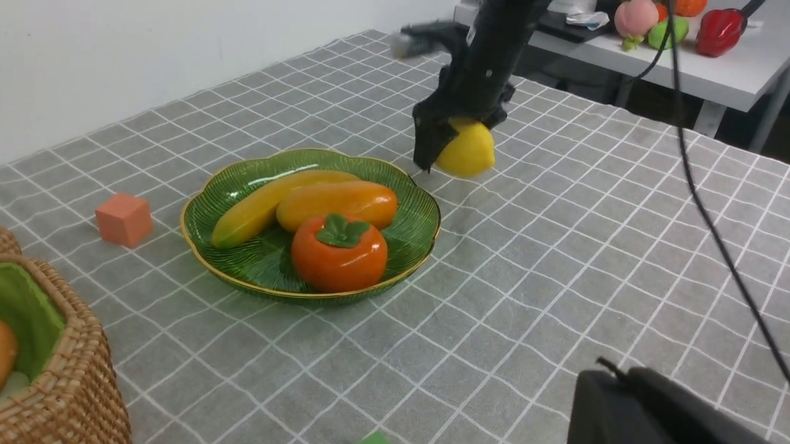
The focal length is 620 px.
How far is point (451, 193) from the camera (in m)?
0.72
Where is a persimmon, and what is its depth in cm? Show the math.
Pixel: (338, 245)
Edge pixels: (290, 253), (387, 253)
Span in the image = 387 - 290 = 97 px
Actual span ≈ 8.5 cm
Depth = focal length · actual span / span in the image = 620 · 8.5 / 97 = 54.3 cm
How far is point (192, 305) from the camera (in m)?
0.55
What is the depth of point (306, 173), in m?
0.66
